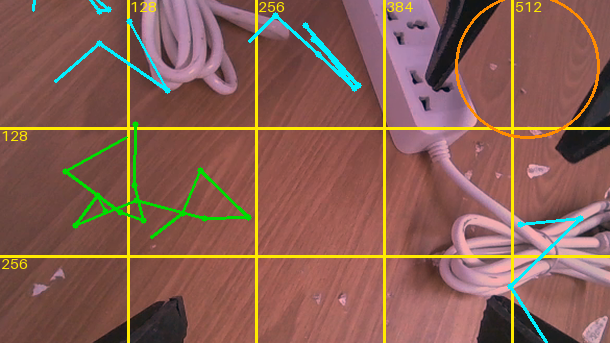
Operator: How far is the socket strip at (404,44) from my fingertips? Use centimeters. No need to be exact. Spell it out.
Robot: Twenty-two centimetres.
